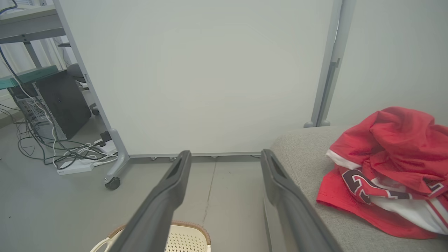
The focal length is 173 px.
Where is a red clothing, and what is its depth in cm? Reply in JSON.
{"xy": [388, 168], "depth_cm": 23.6}
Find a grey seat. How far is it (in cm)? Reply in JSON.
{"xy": [300, 153], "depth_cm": 40.2}
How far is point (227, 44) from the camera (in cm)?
62.9
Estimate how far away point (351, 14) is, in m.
0.565
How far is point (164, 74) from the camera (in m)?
0.694
